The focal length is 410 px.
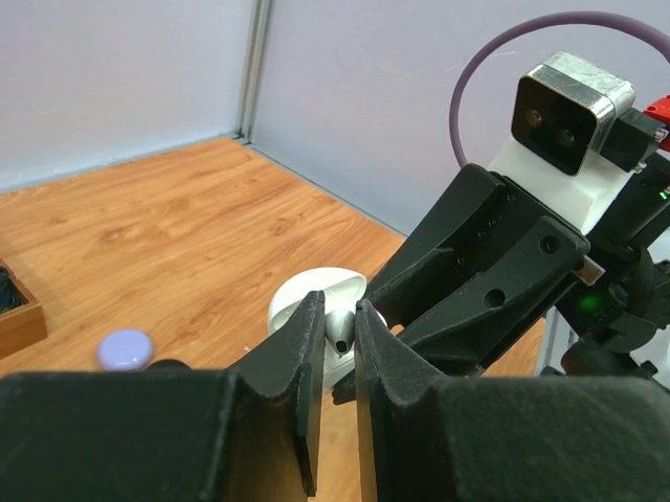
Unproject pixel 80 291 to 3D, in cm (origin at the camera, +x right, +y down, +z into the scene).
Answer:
(-29.3, 4.1, 45.3)

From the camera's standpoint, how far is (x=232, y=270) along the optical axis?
0.551 meters

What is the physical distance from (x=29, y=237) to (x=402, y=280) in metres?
0.509

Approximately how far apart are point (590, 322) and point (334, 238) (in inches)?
17.40

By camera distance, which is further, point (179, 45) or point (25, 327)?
point (179, 45)

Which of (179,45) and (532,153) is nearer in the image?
(532,153)

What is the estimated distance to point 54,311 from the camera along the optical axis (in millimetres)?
425

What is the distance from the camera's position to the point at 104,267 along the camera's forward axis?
49.0cm

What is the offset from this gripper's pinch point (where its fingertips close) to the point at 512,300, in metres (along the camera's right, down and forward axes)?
(0.074, 0.001, 0.026)

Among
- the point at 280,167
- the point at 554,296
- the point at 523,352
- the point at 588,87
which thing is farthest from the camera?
the point at 280,167

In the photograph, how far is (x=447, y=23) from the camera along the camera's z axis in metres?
0.650

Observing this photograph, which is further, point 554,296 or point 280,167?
point 280,167

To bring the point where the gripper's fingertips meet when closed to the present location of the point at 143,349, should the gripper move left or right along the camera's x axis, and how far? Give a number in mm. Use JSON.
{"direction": "left", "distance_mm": 193}

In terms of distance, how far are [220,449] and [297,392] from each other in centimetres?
3.5

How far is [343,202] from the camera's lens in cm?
85.4

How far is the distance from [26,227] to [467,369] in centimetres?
55.5

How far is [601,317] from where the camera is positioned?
278 mm

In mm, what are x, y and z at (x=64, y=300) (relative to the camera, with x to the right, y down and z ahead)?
(-301, 50, 439)

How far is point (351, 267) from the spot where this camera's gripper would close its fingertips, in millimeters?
480

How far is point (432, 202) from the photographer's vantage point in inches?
31.25

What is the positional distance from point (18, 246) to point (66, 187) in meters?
0.139

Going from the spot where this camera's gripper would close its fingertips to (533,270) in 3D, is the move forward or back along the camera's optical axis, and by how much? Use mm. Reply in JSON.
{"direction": "forward", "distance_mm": 25}

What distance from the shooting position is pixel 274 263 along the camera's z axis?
1.928ft

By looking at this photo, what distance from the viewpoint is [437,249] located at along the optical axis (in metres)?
0.197

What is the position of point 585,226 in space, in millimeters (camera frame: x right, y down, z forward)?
(114, -13, 190)

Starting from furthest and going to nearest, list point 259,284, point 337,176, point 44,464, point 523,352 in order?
point 337,176 > point 523,352 > point 259,284 > point 44,464

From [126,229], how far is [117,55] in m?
0.275
